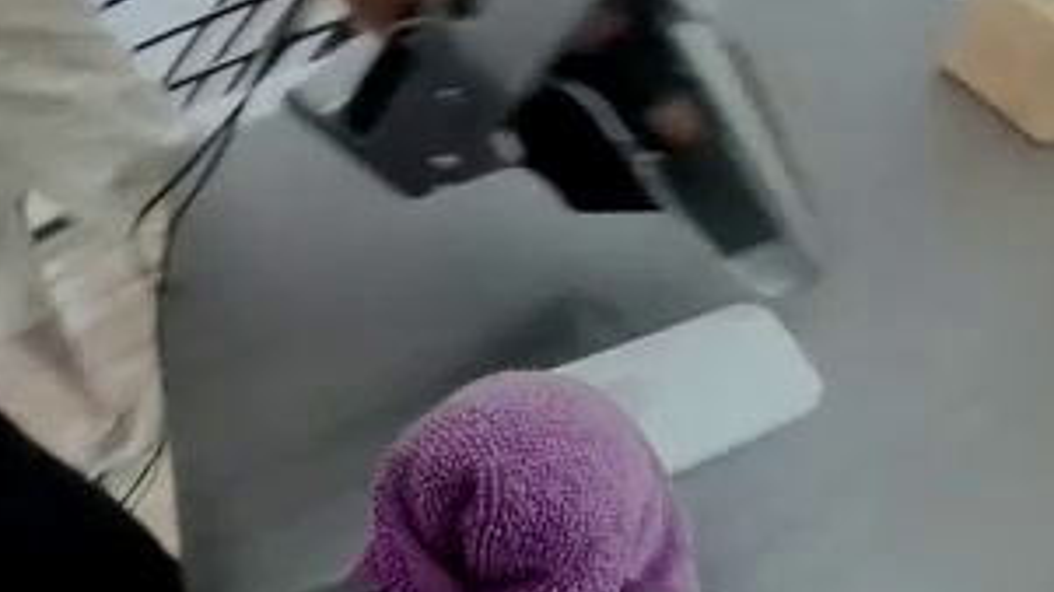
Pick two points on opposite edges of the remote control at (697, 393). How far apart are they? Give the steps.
Physical size ≈ 5.1 cm
Opposite edges: (671, 326), (721, 453)
Size in the image = sqrt((721 - 671)^2 + (453 - 326)^2) = 136 px
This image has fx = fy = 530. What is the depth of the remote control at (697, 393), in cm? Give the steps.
Distance from the camera = focal length * physical size / size in the image = 530 * 5.1 / 136 = 19.9 cm
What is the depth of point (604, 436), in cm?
9.7
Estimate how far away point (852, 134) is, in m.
0.281
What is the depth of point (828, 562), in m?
0.148
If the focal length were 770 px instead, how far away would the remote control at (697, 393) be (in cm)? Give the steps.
Distance from the camera = focal length * physical size / size in the image = 770 * 5.1 / 136 = 28.9 cm
